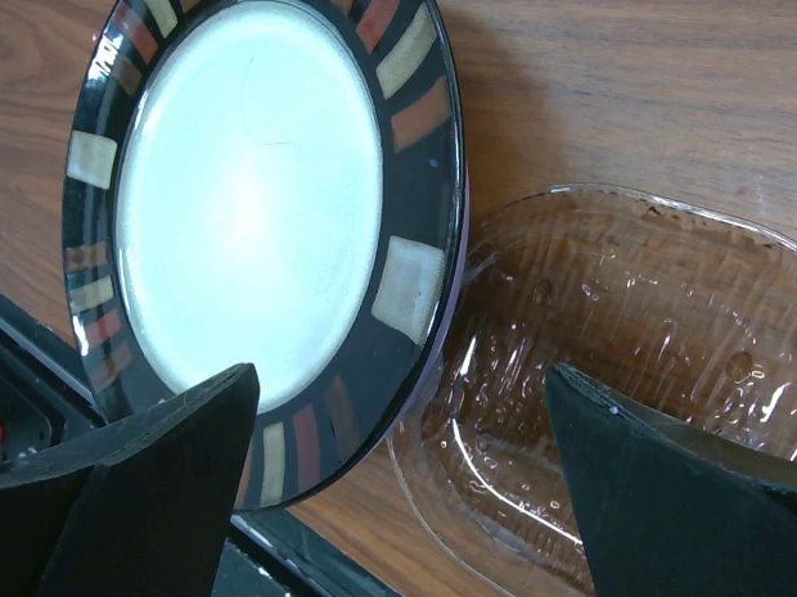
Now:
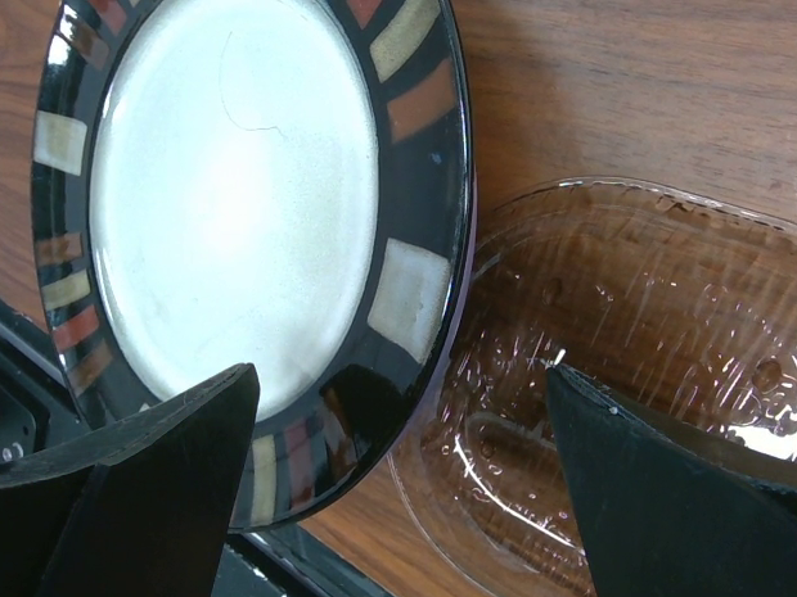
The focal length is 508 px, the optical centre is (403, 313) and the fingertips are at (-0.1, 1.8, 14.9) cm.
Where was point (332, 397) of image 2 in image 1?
[338, 383]
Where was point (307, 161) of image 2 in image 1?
[319, 171]
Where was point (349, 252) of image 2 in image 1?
[355, 251]
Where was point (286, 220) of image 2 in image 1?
[298, 225]
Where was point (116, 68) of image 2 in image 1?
[146, 92]
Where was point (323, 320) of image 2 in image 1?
[330, 314]
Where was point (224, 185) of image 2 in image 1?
[241, 195]
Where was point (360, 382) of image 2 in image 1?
[363, 368]
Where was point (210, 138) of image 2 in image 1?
[229, 152]
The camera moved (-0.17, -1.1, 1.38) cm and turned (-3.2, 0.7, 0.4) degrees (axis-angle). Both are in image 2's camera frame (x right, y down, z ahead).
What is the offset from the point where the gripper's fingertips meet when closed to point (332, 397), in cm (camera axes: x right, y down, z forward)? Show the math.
Same point in image 1: (338, 383)
Lens distortion: small
Without the rotation = (338, 383) rotated by (3.2, -0.7, -0.4) degrees = (332, 355)
Disparity in y = 355 - 397 = -42 px
Pixels from centre = 355 - 313 = 42 px
Depth = (focal length * move down - pixels from centre * move ahead) / disparity = (508 * (-1.1) - 42 * 1.38) / (-42) = (-558.8 - 57.96) / (-42) = -616.76 / (-42) = 14.7 cm
Right of the camera = (x - centre x) * depth / focal length = (332 - 403) * 14.7 / 508 = -2.1 cm
Down from the camera = (y - centre y) * depth / focal length = (397 - 313) * 14.7 / 508 = 2.4 cm
From the fingertips = (right, down, depth) - fingertips = (-2.1, 2.4, 14.7) - (-0.1, 1.8, 14.9) = (-2.0, 0.6, -0.2) cm
Between the fingers? yes
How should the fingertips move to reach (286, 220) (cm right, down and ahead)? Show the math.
Same point in image 1: (298, 225)
Lens distortion: small
Without the rotation = (298, 225) rotated by (3.2, -0.7, -0.4) degrees = (290, 196)
Disparity in y = 196 - 220 = -24 px
Pixels from centre = 196 - 313 = -117 px
Depth = (focal length * move down - pixels from centre * move ahead) / disparity = (508 * (-1.1) - (-117) * 1.38) / (-24) = (-558.8 - (-161.46)) / (-24) = -397.34 / (-24) = 16.6 cm
Right of the camera = (x - centre x) * depth / focal length = (286 - 403) * 16.6 / 508 = -3.8 cm
Down from the camera = (y - centre y) * depth / focal length = (220 - 313) * 16.6 / 508 = -3.0 cm
From the fingertips = (right, down, depth) - fingertips = (-3.8, -3.0, 16.6) - (-0.1, 1.8, 14.9) = (-3.7, -4.8, 1.7) cm
Between the fingers? no
